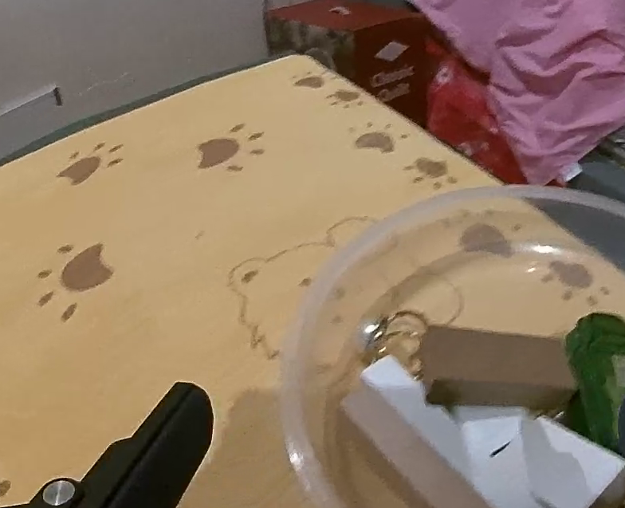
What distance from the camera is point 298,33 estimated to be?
142.6 cm

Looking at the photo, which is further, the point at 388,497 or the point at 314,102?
the point at 314,102

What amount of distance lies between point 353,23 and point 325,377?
1280 mm

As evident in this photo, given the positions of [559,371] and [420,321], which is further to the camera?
[420,321]

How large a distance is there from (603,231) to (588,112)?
915mm

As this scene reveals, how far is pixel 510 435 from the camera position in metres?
0.160

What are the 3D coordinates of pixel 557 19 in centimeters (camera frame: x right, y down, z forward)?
(54.4, -55.1, 94.4)

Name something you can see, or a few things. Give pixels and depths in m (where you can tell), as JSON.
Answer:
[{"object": "clear plastic bowl", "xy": [332, 278]}, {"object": "paw-print table", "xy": [13, 264], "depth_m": 0.317}, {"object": "key ring", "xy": [396, 326]}, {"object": "brown wooden block", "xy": [501, 366], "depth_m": 0.173}]

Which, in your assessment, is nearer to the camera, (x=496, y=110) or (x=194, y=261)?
(x=194, y=261)

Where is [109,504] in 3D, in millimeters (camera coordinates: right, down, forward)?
(-37, 42, 72)

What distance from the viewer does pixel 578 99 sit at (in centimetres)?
97.6

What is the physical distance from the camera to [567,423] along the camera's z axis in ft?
0.544

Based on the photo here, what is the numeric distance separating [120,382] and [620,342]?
0.236m

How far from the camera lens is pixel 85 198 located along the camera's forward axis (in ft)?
1.191

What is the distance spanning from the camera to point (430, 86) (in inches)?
56.31

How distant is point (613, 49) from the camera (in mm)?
877

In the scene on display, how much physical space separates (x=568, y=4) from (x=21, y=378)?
3.887 ft

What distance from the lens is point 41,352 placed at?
0.835 ft
